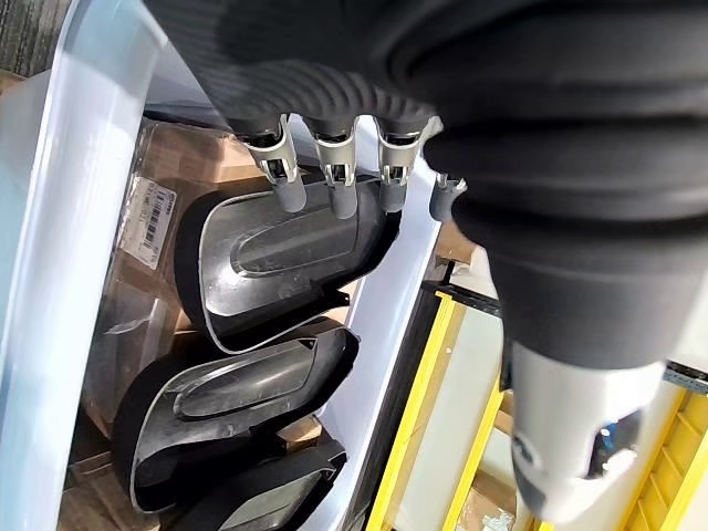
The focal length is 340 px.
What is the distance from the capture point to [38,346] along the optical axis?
152 millimetres

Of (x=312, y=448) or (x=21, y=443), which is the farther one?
(x=312, y=448)

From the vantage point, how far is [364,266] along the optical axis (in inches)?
19.06

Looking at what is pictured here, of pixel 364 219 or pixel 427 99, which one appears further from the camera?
pixel 364 219

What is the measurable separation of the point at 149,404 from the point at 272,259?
0.169 metres

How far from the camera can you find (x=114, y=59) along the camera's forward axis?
0.443 feet

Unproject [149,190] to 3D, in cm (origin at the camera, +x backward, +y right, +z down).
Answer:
(-34.2, -20.8, -9.4)

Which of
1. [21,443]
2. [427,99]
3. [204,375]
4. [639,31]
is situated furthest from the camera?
[204,375]

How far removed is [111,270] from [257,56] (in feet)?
1.229

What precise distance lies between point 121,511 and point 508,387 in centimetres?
37.9

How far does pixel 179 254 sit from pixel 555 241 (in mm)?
299

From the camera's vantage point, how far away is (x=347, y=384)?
1.814 feet

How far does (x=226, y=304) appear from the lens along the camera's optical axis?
1.102 ft

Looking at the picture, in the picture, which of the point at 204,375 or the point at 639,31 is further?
the point at 204,375

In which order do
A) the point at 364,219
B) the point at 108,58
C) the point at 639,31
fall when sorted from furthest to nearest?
1. the point at 364,219
2. the point at 108,58
3. the point at 639,31

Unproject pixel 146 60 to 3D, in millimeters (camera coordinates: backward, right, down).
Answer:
(-143, -89, -93)

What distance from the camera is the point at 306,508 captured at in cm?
46.9

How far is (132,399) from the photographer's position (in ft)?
0.963

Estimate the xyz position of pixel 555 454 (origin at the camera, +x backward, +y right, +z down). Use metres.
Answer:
(-0.067, 0.037, 0.032)

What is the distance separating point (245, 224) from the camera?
0.328 m

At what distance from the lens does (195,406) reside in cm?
35.5

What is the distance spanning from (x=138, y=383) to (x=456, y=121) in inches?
13.01

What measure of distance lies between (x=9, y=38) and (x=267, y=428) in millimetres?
656
